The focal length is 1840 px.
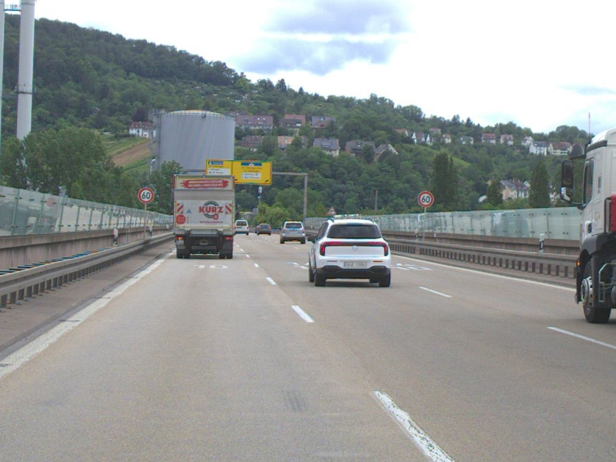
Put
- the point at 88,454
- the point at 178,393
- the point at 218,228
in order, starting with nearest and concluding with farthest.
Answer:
1. the point at 88,454
2. the point at 178,393
3. the point at 218,228

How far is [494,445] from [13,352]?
31.1ft

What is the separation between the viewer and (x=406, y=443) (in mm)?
12798

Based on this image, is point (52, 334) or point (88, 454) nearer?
point (88, 454)

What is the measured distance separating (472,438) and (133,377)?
5.75m

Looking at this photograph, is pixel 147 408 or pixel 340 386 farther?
pixel 340 386

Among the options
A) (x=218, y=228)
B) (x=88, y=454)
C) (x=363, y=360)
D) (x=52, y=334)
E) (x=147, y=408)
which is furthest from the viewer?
(x=218, y=228)

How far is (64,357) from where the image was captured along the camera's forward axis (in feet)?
67.0

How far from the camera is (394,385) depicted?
17.5 metres

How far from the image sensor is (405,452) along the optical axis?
12371 millimetres

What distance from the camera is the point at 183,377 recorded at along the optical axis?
18.2 meters

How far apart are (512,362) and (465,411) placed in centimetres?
575

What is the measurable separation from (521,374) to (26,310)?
37.9ft

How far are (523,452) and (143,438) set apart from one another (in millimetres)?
2653

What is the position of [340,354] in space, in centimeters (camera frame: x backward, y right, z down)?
(-2160, 38, 143)

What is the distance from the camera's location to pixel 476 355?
2165cm

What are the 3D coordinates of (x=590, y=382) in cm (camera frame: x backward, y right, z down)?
(-1814, 277, 147)

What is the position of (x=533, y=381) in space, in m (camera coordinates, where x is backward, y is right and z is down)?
(-18.14, 2.22, 1.47)

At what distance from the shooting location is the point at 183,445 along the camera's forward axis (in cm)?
1259

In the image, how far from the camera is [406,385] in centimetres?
1742

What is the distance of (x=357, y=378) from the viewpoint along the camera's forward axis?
18.2 metres

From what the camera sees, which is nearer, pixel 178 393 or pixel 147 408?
pixel 147 408

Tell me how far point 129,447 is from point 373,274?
3197 centimetres
